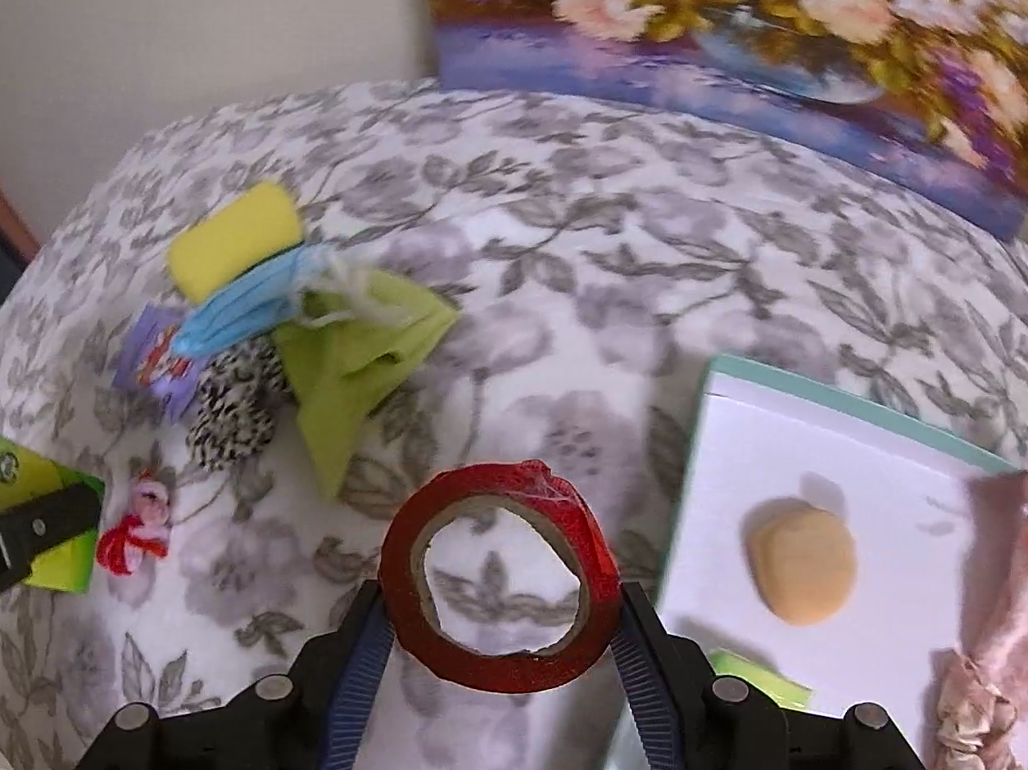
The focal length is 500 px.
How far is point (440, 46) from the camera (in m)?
0.346
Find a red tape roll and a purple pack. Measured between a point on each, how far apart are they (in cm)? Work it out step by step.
Red tape roll: at (525, 489), depth ~ 11.5 cm
Purple pack: at (147, 367), depth ~ 24.7 cm
Offset across the image ~ 22.4 cm
Depth offset = 24.7 - 11.5 = 13.2 cm
Total distance = sqrt(offset across the image**2 + depth offset**2) = sqrt(22.4**2 + 13.2**2) = 26.0 cm
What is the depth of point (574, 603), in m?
0.198
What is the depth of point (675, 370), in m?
0.236
